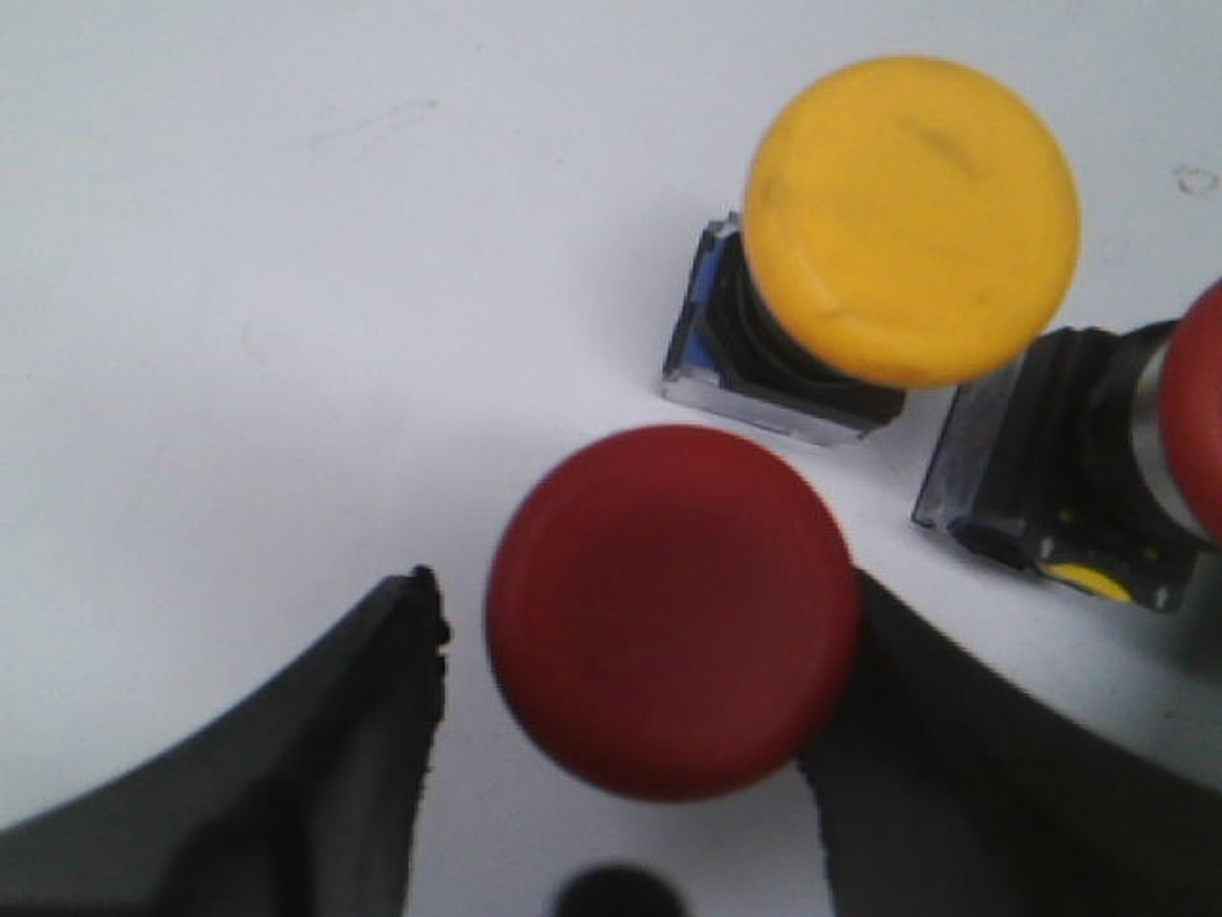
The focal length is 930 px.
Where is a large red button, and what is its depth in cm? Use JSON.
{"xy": [673, 591], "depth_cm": 9.7}
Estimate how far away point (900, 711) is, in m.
0.088
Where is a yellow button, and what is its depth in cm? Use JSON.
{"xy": [909, 209], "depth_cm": 10.4}
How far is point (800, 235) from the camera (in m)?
0.102
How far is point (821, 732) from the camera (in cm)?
10.7
